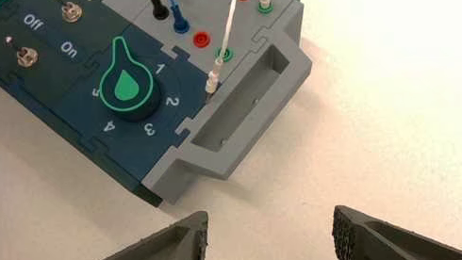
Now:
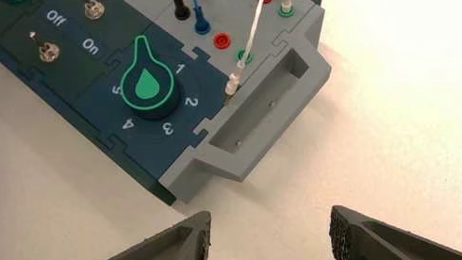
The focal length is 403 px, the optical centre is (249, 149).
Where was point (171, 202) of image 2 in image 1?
[157, 203]
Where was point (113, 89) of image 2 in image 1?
[93, 91]
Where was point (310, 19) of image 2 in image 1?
[289, 14]
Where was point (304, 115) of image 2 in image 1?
[288, 111]
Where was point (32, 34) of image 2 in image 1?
[9, 39]
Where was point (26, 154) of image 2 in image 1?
[10, 160]
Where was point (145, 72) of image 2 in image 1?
[124, 73]
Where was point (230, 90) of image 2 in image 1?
[210, 89]
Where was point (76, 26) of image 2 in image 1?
[54, 30]
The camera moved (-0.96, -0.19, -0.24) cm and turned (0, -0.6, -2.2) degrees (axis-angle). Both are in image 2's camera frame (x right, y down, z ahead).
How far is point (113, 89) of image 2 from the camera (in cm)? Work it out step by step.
In image 1: (93, 91)
Lens distortion: small
Without the rotation = (93, 91) rotated by (0, 0.6, 2.2) degrees = (100, 85)
Shift in x = 100 - 113 = -13 px
Pixels from centre = 100 - 249 = -149 px
Depth = (focal length * move right - pixels from centre * move ahead) / shift = (403 * (-0.96) - (-149) * (-0.24)) / (-13) = (-386.88 - 35.76) / (-13) = -422.64 / (-13) = 32.5 cm
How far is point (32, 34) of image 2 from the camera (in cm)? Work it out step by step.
In image 1: (9, 39)
Lens distortion: small
Without the rotation = (9, 39) rotated by (0, 0.6, 2.2) degrees = (19, 31)
Shift in x = 19 - 32 = -13 px
Pixels from centre = 19 - 249 = -230 px
Depth = (focal length * move right - pixels from centre * move ahead) / shift = (403 * (-0.96) - (-230) * (-0.24)) / (-13) = (-386.88 - 55.2) / (-13) = -442.08 / (-13) = 34.0 cm
